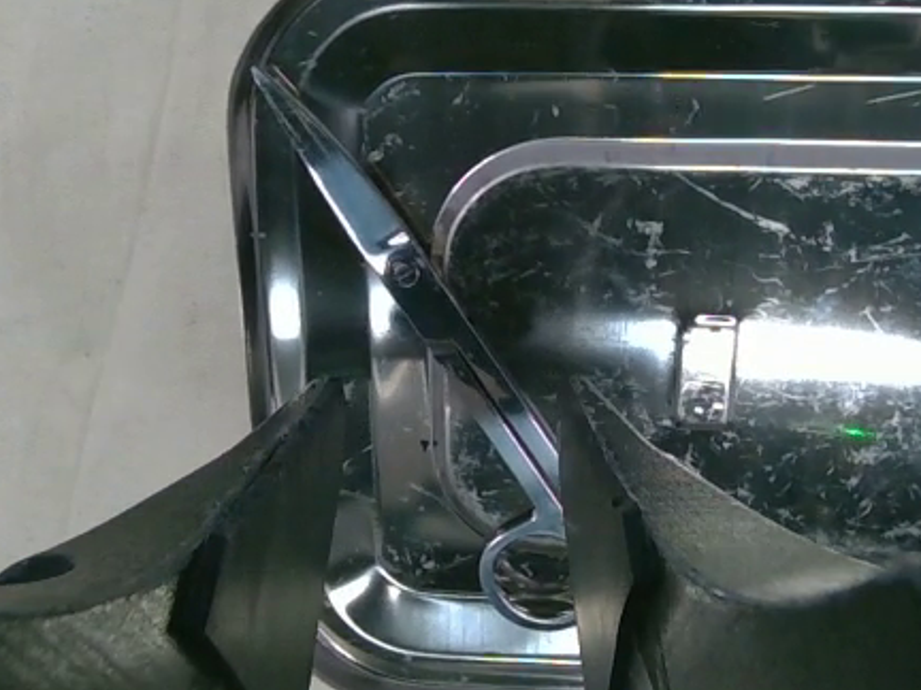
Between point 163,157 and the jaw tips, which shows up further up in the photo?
point 163,157

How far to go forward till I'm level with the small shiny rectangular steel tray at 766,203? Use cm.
3.3

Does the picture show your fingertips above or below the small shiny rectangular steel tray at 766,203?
below

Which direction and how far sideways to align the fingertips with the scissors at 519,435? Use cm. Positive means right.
+1.3

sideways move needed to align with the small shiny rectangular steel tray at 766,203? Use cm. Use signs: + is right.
+6.0

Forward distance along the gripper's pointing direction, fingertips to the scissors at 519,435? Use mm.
8

